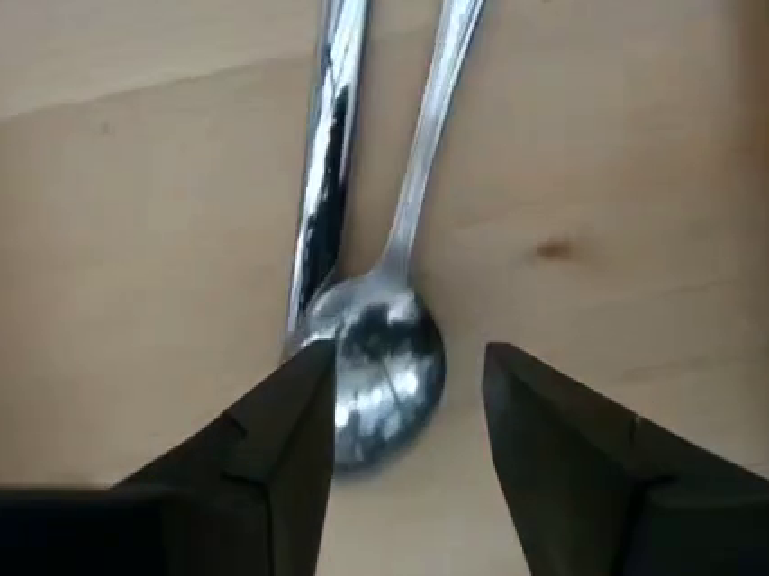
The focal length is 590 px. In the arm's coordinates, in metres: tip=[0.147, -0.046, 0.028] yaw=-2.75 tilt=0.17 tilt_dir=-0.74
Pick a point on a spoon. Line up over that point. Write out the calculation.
Spoon: pixel (382, 366)
Where the gripper would land: (415, 313)
Error right in the picture ≈ -0.008 m
Error up in the picture ≈ -0.013 m
Picture right, in the arm's axes = (cos(yaw), sin(yaw)) = (cos(-2.75), sin(-2.75)) = (-0.924, -0.382)
Picture up, in the arm's axes = (-sin(yaw), cos(yaw)) = (0.382, -0.924)
Move = error right · picture right + error up · picture up = -0.008 · (-0.924, -0.382) + (-0.013) · (0.382, -0.924) = (0.002, 0.015) m
Goal = tip + move = (0.147, -0.046) + (0.002, 0.015) = (0.149, -0.031) m
Length of the move = √(0.002² + 0.015²) = 0.015 m
Lined up before moving (within 0.02 m)? 0.015 < 0.02, so yes
